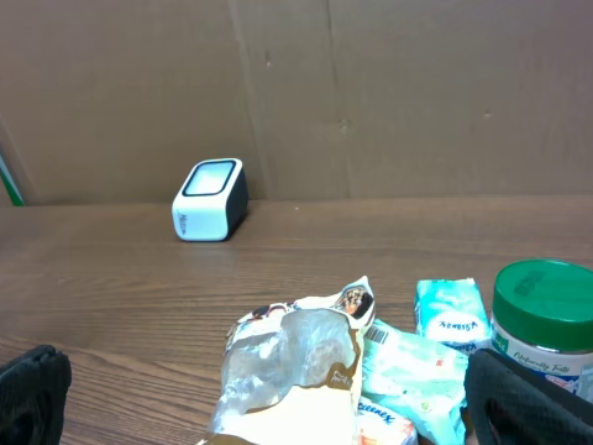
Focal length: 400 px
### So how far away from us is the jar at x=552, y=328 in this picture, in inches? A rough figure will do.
9

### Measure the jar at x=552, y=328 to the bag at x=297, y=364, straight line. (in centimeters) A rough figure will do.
16

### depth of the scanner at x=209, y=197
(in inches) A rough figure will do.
23

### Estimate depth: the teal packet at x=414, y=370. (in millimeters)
294

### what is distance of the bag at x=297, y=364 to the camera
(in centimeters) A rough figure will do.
29

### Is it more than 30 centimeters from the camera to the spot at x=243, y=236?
yes

